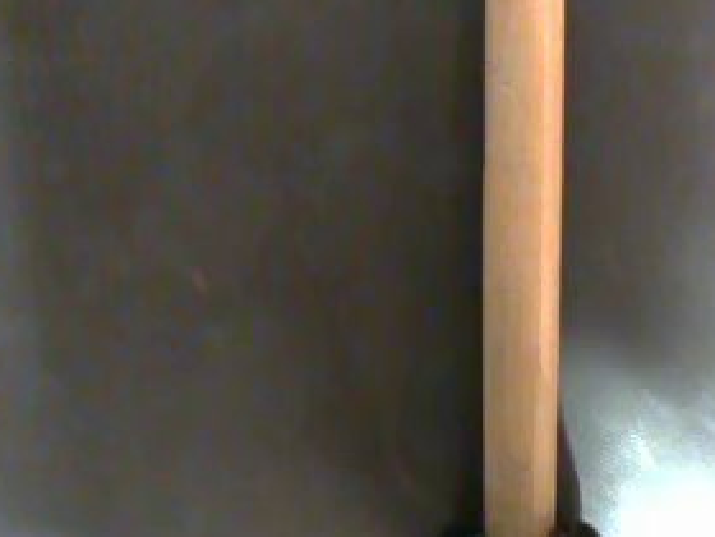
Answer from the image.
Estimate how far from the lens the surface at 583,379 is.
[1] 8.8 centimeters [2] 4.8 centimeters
1
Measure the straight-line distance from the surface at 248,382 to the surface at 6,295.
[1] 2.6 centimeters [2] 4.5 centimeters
1
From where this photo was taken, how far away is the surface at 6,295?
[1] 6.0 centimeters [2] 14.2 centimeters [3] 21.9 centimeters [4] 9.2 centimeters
4
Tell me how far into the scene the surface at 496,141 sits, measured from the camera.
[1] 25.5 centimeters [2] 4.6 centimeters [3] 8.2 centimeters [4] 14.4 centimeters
3
